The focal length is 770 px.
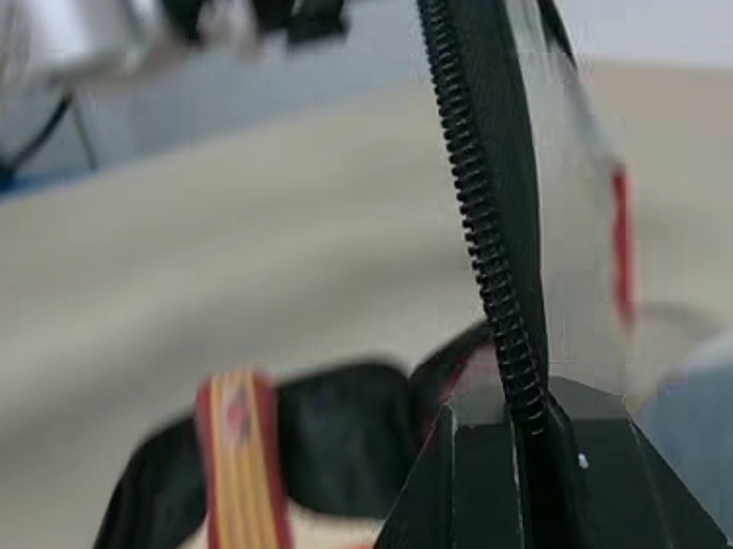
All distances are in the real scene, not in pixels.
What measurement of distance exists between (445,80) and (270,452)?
7.57 inches

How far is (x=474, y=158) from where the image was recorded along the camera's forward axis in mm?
89

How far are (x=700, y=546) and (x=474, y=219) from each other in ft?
0.137

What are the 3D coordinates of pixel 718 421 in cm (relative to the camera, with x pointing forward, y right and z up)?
(15.9, 7.6, -3.2)

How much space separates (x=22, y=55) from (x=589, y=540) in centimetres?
29.8

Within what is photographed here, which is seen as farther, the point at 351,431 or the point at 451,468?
the point at 351,431

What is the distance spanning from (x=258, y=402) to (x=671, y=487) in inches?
9.07

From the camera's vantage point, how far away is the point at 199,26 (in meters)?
0.317

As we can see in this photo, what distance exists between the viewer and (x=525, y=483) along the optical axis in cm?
6.8

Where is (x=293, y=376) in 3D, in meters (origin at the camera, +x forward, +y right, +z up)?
(0.305, -0.028, -0.041)

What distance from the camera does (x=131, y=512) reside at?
0.252 meters

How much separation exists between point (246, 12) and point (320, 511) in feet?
0.626

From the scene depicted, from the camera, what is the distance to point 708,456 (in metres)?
0.158

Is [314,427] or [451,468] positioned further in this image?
[314,427]

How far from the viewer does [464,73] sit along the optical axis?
0.302 ft

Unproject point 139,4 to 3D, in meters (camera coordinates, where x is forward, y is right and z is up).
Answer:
(0.310, -0.086, 0.103)

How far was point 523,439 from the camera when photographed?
75 millimetres

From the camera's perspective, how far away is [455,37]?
9.5 centimetres

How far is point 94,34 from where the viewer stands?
30.7cm

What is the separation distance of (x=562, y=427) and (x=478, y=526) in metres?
0.015

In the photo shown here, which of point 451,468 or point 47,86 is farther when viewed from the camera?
point 47,86
